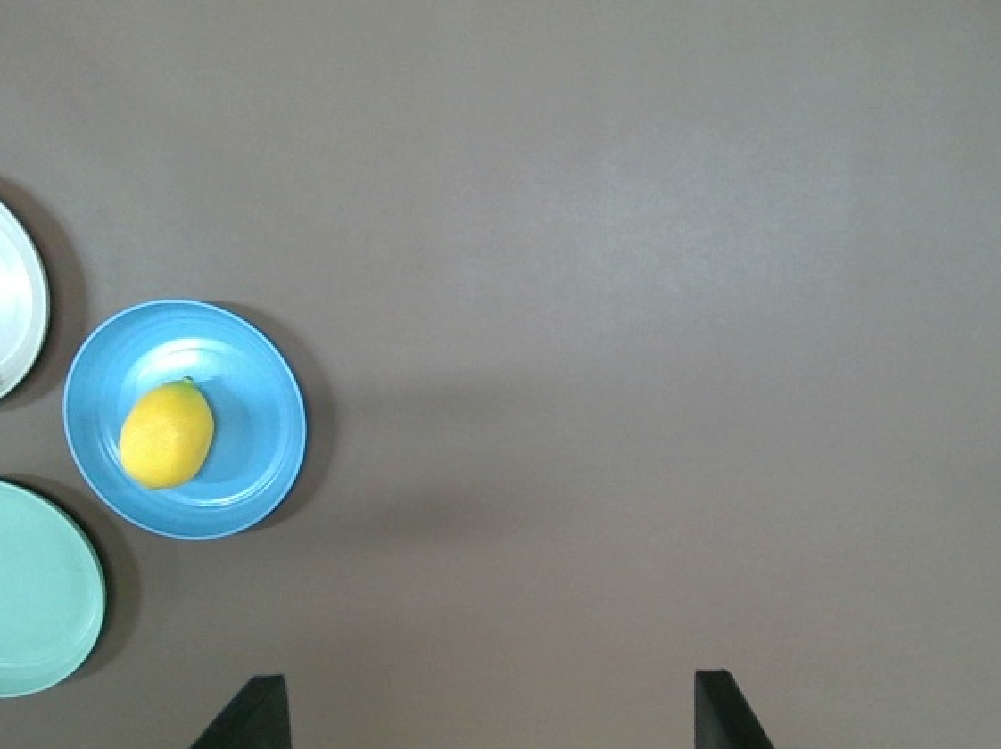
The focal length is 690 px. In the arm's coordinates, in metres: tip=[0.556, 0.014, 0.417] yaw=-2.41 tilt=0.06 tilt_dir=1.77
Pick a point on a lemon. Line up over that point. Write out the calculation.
Lemon: at (168, 428)
Going straight down, the gripper lands at: (537, 418)
Offset right in the image ≈ -0.272 m
Offset up in the image ≈ 0.005 m
Image right, in the arm's axes = (cos(yaw), sin(yaw)) = (cos(-2.41), sin(-2.41)) = (-0.744, -0.668)
Image up, in the arm's axes = (-sin(yaw), cos(yaw)) = (0.668, -0.744)
Move = offset right × image right + offset up × image up = -0.272 × (-0.744, -0.668) + 0.005 × (0.668, -0.744) = (0.206, 0.178) m
Target = tip + move = (0.556, 0.014) + (0.206, 0.178) = (0.762, 0.192) m
Distance to move = √(0.206² + 0.178²) = 0.272 m
Lined up already (within 0.02 m)? 0.272 ≥ 0.02, so no
